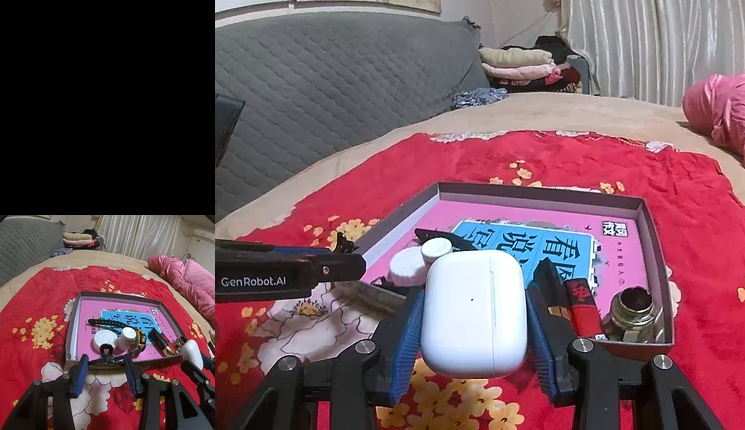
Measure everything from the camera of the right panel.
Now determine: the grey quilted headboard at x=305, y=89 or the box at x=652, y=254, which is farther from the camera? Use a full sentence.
As for the grey quilted headboard at x=305, y=89 and the box at x=652, y=254, the farther away is the grey quilted headboard.
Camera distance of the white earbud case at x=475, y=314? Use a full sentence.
Measured from the camera, the white earbud case at x=475, y=314 is 99 millimetres away.
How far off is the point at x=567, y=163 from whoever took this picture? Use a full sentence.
The distance between the lens and the point at x=567, y=163 is 484 millimetres.
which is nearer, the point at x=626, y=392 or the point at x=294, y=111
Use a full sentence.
Of the point at x=626, y=392 and the point at x=294, y=111, the lower depth value goes to the point at x=626, y=392.
